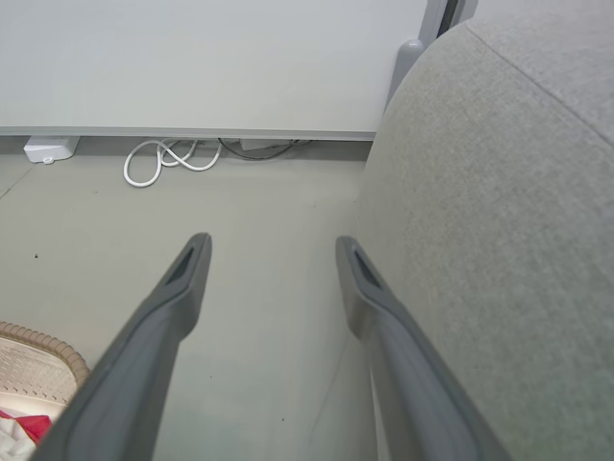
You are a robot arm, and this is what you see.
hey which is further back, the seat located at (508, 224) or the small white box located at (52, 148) The small white box.
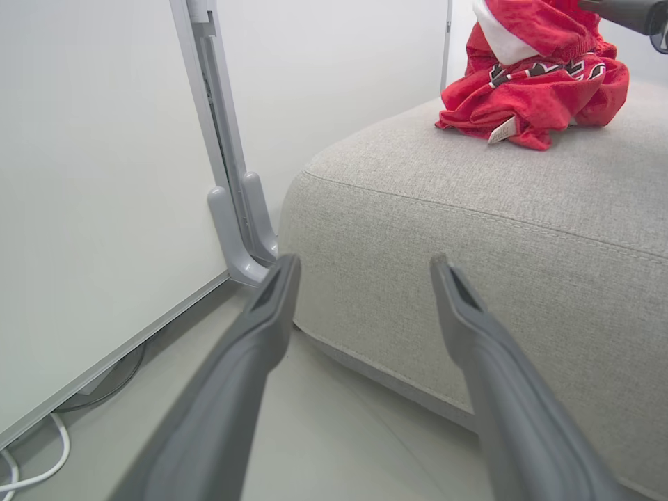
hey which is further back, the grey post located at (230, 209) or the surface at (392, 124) The grey post located at (230, 209).
